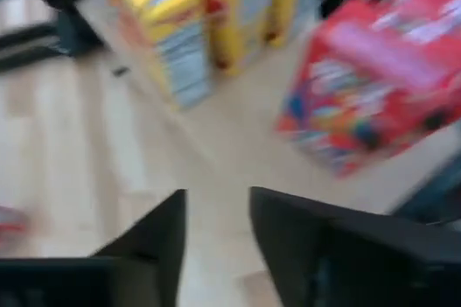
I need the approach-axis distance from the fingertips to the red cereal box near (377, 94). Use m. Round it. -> 0.07
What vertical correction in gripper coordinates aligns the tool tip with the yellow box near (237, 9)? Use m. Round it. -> up 0.08
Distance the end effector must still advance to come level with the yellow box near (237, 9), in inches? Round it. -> 6
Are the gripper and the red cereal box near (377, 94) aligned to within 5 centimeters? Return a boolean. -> False
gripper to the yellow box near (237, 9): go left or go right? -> right
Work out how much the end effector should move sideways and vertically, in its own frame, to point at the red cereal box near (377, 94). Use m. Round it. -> right 0.10 and up 0.03
